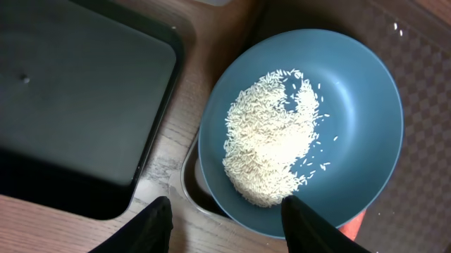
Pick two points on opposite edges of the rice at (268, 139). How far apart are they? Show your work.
Actual size ≈ 15.1 cm
Edges: (262, 206), (276, 70)
Apparent size = √((276 - 262)² + (206 - 70)²) = 137 px
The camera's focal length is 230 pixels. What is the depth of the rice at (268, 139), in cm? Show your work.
Distance from the camera = focal length · actual size / apparent size = 230 · 15.1 / 137 = 25.4 cm
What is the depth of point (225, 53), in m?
0.236
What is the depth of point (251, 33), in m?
0.236
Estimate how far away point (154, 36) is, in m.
0.224
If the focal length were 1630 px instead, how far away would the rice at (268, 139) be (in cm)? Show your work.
Distance from the camera = focal length · actual size / apparent size = 1630 · 15.1 / 137 = 179.7 cm
